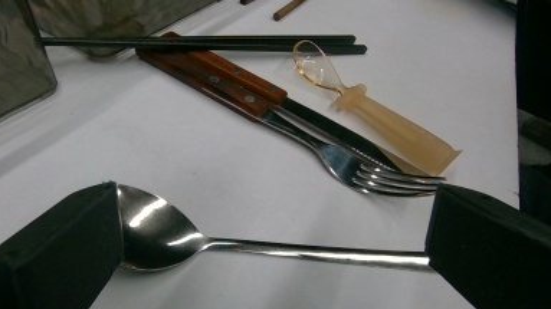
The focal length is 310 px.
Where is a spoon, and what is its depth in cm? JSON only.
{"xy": [422, 147], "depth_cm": 18.3}
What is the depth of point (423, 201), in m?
0.175
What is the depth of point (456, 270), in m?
0.078
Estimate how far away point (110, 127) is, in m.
0.173
